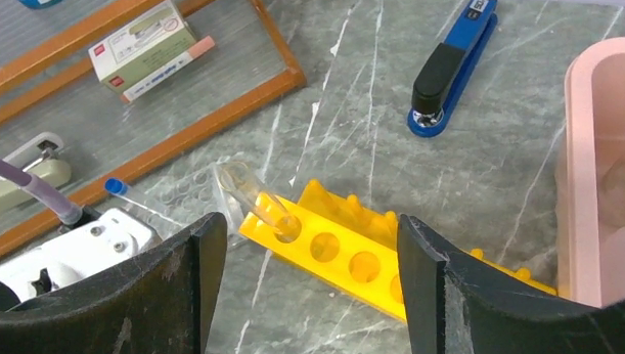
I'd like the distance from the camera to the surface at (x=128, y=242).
Depth: 10.3 in.
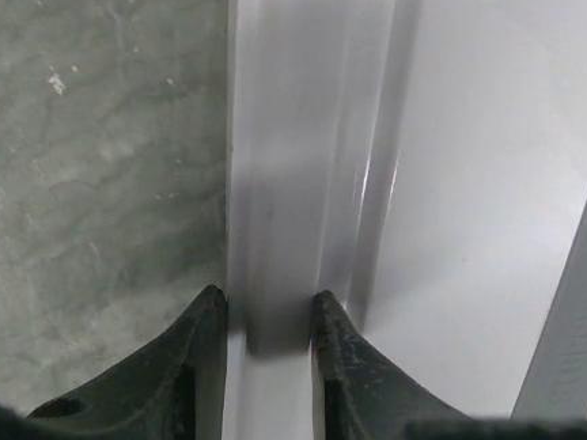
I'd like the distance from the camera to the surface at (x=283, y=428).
Depth: 6.8 in.
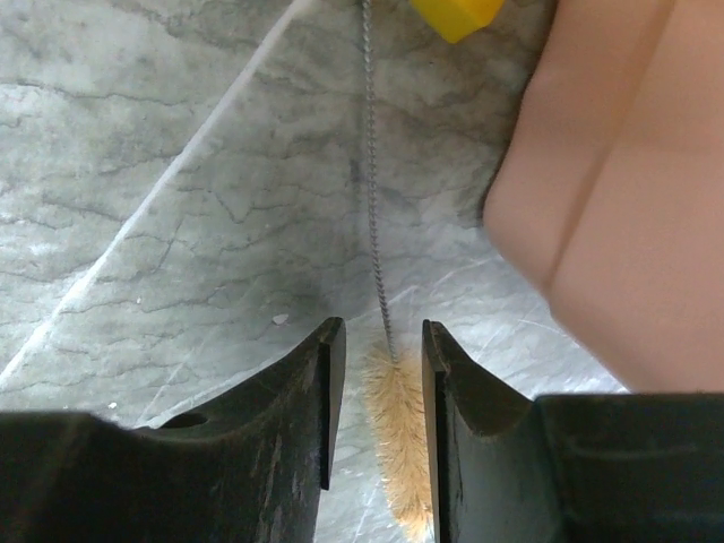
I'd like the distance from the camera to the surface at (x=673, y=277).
Depth: 3.5 in.
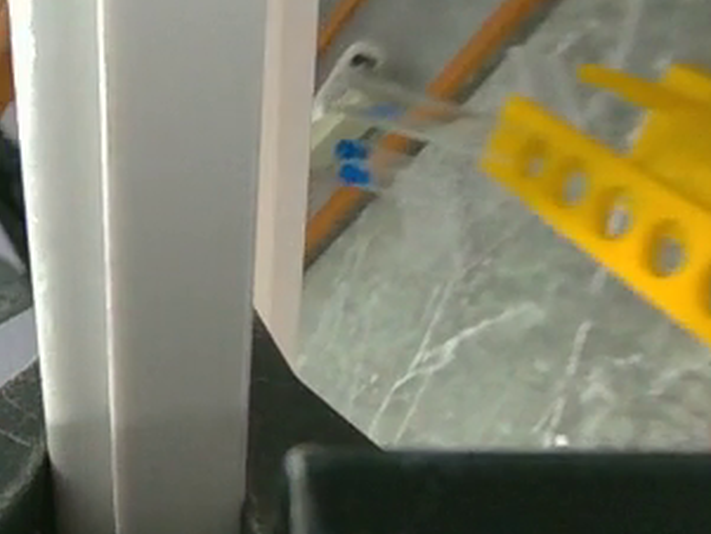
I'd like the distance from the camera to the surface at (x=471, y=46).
Depth: 25.9 in.
